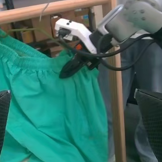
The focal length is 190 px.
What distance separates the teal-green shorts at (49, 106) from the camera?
around 41.0 cm

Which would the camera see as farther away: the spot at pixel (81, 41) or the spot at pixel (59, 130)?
the spot at pixel (59, 130)

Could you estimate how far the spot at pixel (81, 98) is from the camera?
around 40.1 cm

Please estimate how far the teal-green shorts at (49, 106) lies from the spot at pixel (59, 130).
around 5.7 cm

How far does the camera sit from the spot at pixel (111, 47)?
around 38.1 cm

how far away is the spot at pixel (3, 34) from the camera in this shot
around 38.5 cm

